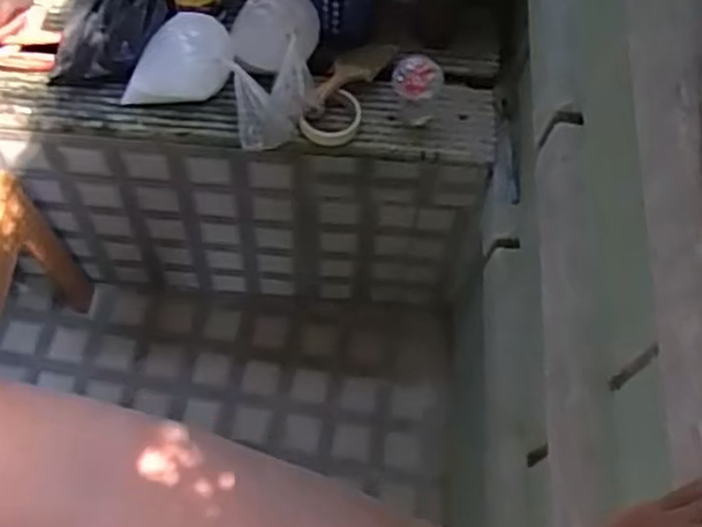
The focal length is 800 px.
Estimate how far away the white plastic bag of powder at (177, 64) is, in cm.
119.3
